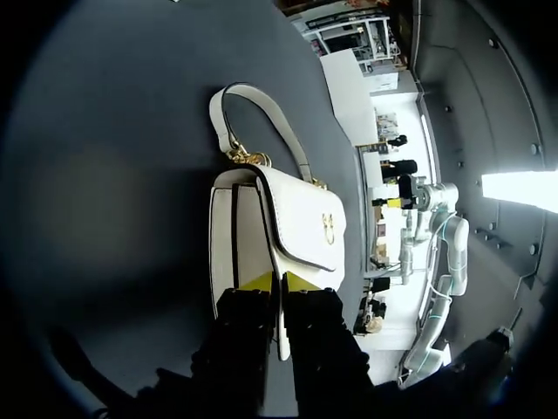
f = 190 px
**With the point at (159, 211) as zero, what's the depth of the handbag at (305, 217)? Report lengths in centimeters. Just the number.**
4

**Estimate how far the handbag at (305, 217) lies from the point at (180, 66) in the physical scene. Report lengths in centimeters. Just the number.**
16

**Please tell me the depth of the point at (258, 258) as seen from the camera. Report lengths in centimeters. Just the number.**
12

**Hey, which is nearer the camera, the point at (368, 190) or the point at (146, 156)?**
point at (146, 156)

